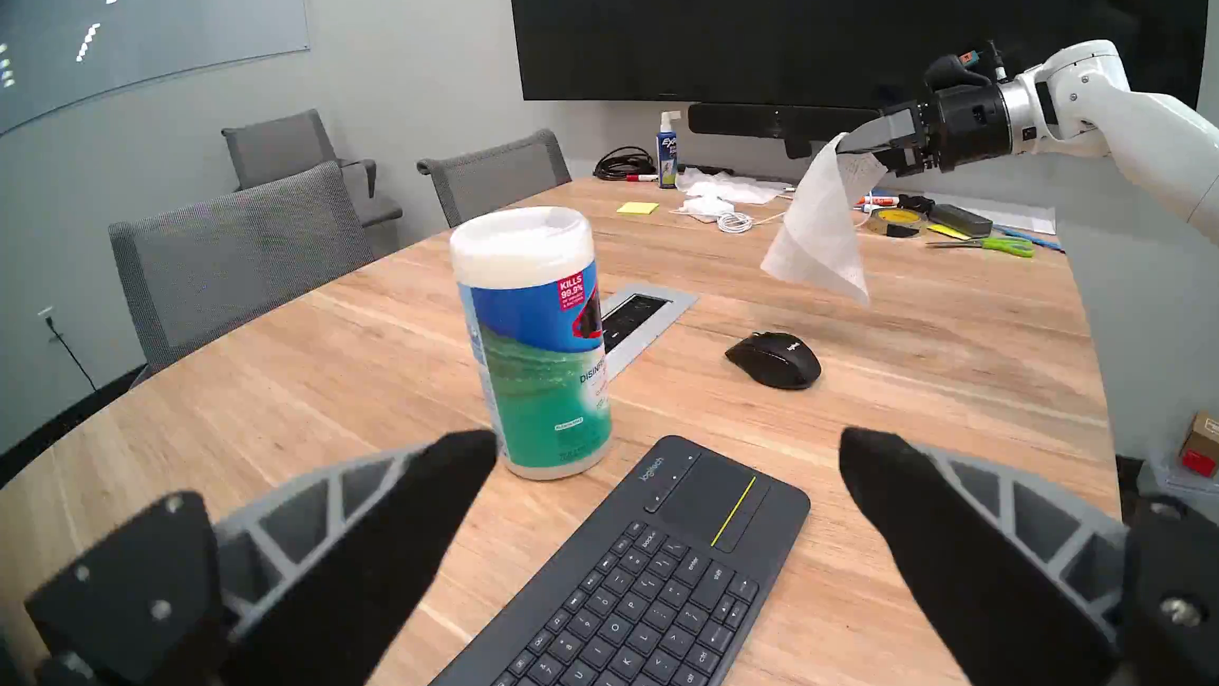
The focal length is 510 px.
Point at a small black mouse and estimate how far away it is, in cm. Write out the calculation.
Position in the image: (777, 360)
Edge pixels: (748, 336), (809, 385)
Apparent span = √((809 − 748)² + (385 − 336)²) = 78 px
Real span ≈ 8.2 cm
Distance from the camera = focal length × real span / apparent span = 510 × 8.2 / 78 = 53.6 cm
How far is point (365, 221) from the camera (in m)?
2.064
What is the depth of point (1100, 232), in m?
1.063
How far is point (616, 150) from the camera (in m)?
1.546
